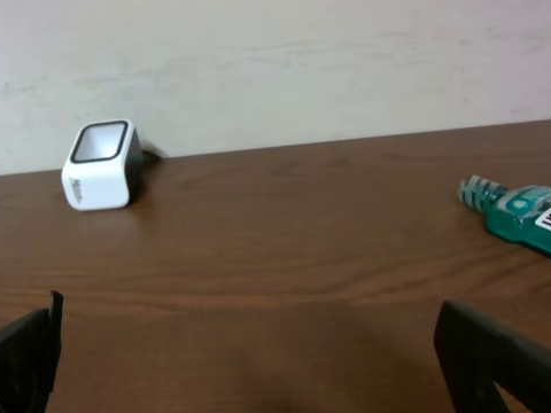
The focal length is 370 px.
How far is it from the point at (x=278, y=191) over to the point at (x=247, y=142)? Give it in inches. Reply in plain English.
Roughly 5.9 in in a straight line.
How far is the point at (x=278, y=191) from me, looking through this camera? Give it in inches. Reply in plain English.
I'd say 19.4 in.
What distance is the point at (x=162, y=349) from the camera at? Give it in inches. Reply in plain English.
The point at (x=162, y=349) sits about 11.6 in away.
